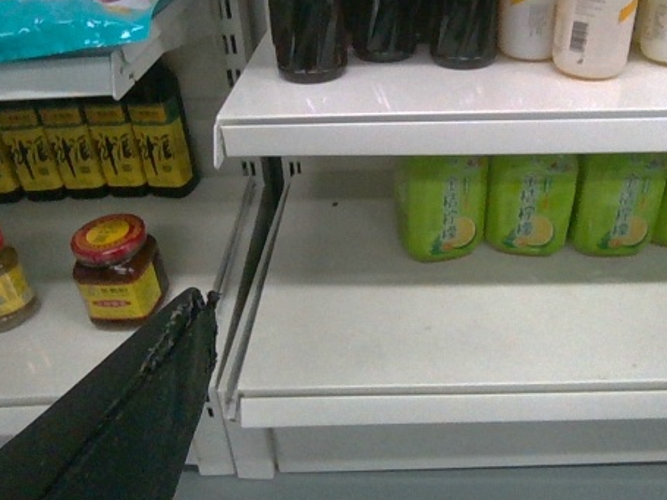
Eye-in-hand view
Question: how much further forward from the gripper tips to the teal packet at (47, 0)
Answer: Roughly 35.9cm.

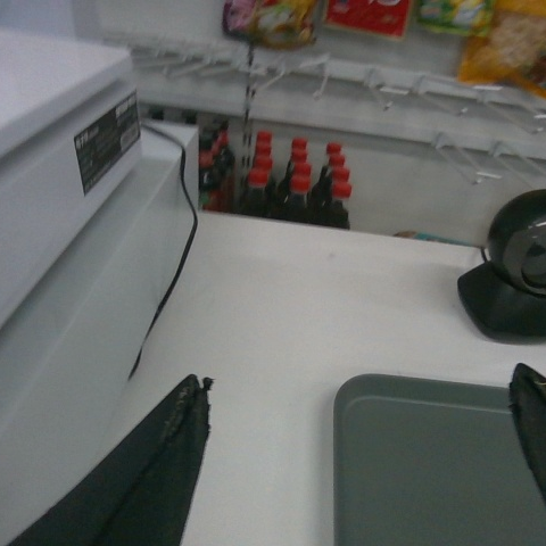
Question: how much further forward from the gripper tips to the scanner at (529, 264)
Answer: Roughly 28.3cm.

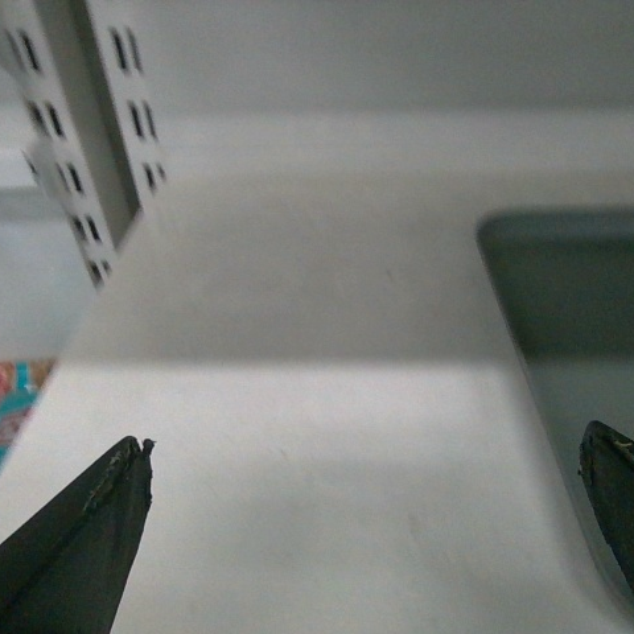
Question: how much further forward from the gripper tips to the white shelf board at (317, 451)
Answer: Roughly 9.7cm.

